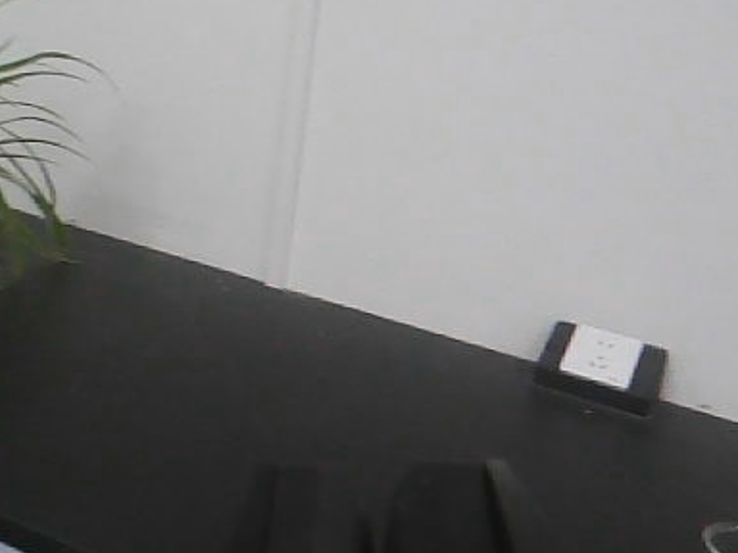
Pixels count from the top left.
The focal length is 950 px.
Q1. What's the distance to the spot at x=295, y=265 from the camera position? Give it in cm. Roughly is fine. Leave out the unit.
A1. 142

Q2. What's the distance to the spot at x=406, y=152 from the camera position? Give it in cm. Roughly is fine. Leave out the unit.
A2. 131

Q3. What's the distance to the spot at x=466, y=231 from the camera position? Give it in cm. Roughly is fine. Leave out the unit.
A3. 130

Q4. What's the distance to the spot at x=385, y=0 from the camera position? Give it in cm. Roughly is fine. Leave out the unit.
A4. 128

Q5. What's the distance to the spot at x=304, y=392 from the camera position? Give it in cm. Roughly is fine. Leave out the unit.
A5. 104

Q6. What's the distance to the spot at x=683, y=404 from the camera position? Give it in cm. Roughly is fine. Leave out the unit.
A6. 122

